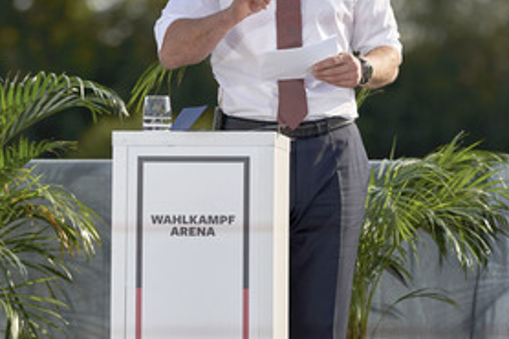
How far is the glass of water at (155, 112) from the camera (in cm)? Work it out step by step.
Edges: (157, 95), (157, 130)
Real size ≈ 8.5 cm
Apparent size = 130 − 95 = 35 px
Focal length ≈ 3090 px
Distance from the camera = focal length × real size ÷ apparent size = 3090 × 8.5 ÷ 35 = 750.4 cm
